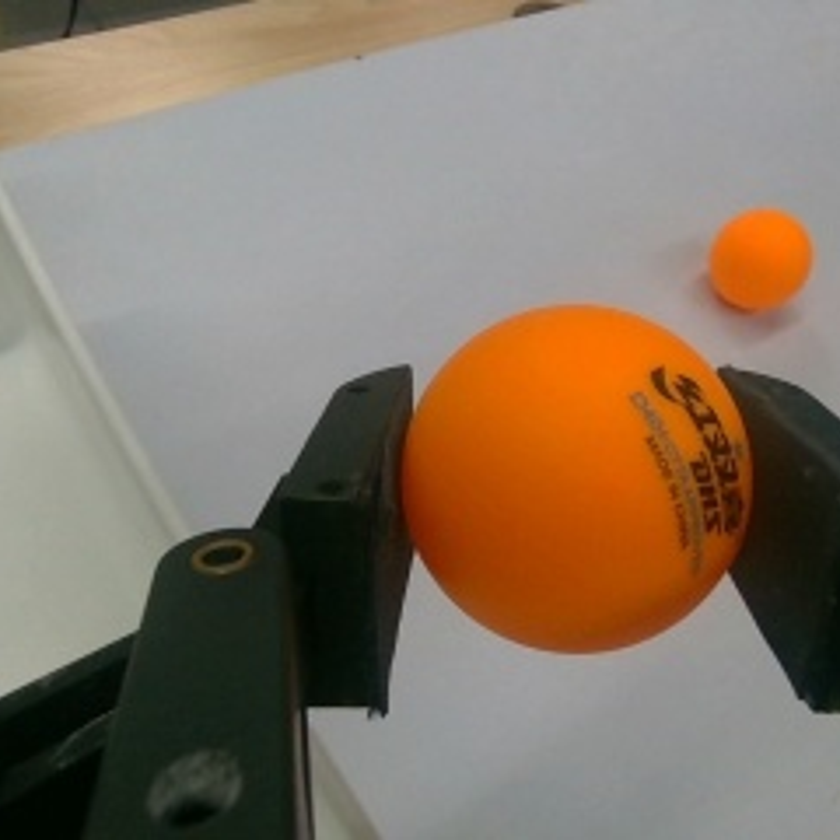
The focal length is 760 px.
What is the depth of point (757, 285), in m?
0.300
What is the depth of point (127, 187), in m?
0.313
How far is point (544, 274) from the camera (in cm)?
31.5
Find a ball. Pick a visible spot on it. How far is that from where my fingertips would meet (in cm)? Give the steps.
Where the fingertips would meet: at (554, 433), depth ≈ 11.2 cm
Ball: at (761, 243), depth ≈ 29.5 cm
Forward = object depth - fingertip depth = 29.5 - 11.2 = 18.3 cm
Right of the fingertips ≈ 9.7 cm
Down from the fingertips ≈ -7.1 cm
Distance = sqrt(forward^2 + right^2 + down^2) = sqrt(18.3^2 + 9.7^2 + (-7.1)^2) = 21.9 cm
